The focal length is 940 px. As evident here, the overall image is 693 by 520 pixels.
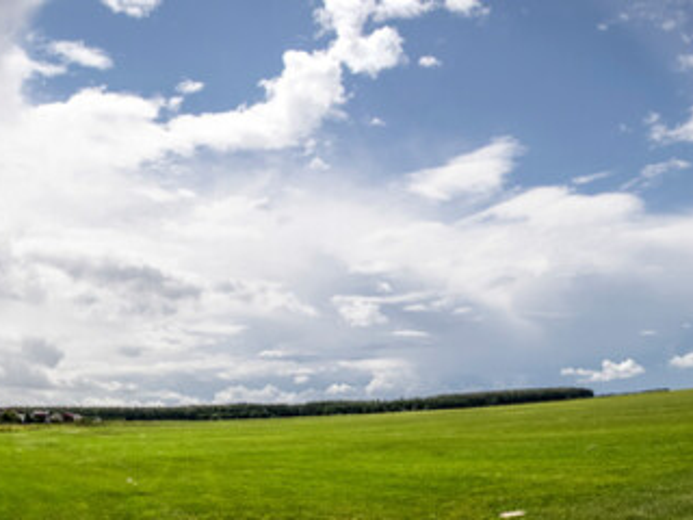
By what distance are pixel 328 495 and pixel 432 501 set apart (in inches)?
157

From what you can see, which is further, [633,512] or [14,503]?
[14,503]

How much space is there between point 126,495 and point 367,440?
25.7 meters

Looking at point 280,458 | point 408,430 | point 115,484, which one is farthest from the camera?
point 408,430

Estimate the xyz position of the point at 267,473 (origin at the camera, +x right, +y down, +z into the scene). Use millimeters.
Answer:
(-3488, 8639, 38086)

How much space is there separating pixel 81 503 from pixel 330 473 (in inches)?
439

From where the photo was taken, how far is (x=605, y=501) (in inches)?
1014

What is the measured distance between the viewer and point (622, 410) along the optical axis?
7031 centimetres

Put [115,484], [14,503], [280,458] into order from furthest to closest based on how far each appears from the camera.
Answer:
1. [280,458]
2. [115,484]
3. [14,503]

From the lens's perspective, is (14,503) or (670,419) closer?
(14,503)

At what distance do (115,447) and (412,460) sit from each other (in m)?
25.3

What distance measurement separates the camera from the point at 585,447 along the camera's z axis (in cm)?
4132

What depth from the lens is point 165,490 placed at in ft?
108

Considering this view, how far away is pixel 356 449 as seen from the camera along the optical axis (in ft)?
160

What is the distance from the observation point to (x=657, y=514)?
76.7ft

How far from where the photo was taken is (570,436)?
1895 inches

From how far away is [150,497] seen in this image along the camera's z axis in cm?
3104

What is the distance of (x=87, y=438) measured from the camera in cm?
7549

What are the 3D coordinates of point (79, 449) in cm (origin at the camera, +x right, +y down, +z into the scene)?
(-1681, 1182, 5623)

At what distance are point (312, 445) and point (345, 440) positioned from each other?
11.0 feet

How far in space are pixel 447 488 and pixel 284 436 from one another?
4000 cm

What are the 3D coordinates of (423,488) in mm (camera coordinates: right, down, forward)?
(2112, 7342, 31248)

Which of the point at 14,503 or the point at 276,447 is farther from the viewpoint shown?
the point at 276,447
